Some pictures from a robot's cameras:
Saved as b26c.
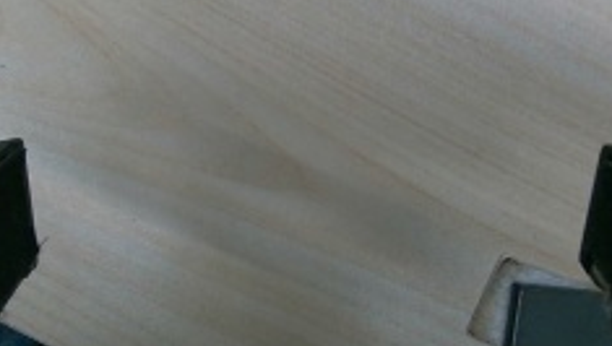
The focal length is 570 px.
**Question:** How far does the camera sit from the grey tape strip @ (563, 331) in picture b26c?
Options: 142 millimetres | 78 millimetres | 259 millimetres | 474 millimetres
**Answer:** 142 millimetres

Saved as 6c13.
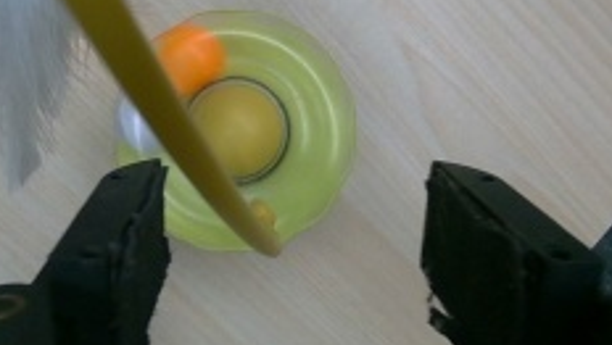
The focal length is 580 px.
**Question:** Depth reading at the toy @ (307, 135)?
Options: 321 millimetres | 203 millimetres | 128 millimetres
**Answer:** 203 millimetres

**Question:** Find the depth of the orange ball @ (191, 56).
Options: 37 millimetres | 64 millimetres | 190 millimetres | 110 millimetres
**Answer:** 190 millimetres

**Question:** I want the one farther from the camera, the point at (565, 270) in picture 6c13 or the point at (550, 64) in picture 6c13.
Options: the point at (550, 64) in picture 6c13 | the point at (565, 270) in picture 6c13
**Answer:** the point at (550, 64) in picture 6c13

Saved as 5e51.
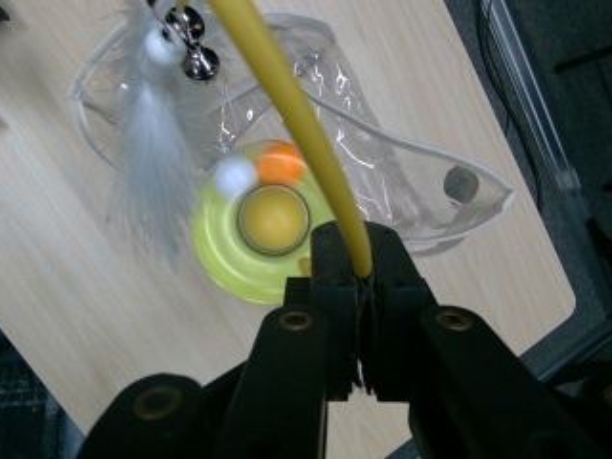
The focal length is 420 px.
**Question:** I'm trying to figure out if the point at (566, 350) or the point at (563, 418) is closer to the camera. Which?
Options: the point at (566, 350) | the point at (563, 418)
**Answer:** the point at (563, 418)

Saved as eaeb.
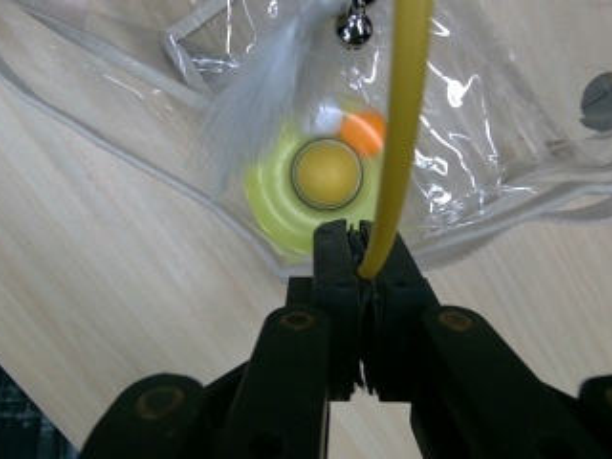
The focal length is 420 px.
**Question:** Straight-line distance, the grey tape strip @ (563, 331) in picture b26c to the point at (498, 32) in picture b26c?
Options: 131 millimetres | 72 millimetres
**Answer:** 72 millimetres

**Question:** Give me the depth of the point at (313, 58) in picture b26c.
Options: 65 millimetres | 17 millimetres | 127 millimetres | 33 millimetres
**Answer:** 127 millimetres

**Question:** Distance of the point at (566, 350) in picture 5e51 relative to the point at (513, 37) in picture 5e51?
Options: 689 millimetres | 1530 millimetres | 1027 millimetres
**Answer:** 1027 millimetres

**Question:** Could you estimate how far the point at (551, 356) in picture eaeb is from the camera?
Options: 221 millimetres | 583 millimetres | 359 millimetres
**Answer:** 359 millimetres

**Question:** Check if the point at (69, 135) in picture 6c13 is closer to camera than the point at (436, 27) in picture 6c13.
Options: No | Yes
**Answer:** Yes

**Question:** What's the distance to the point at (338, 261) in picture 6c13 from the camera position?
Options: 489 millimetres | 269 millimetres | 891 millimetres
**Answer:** 269 millimetres

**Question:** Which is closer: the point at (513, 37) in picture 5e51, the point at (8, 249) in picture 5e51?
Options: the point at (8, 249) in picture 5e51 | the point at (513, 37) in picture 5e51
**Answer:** the point at (8, 249) in picture 5e51

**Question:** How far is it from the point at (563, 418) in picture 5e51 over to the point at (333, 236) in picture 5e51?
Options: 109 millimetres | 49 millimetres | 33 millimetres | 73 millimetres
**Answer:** 73 millimetres

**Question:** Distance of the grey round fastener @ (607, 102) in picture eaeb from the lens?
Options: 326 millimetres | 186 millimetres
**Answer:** 326 millimetres

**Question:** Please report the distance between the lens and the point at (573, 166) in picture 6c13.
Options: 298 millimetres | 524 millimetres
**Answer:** 298 millimetres

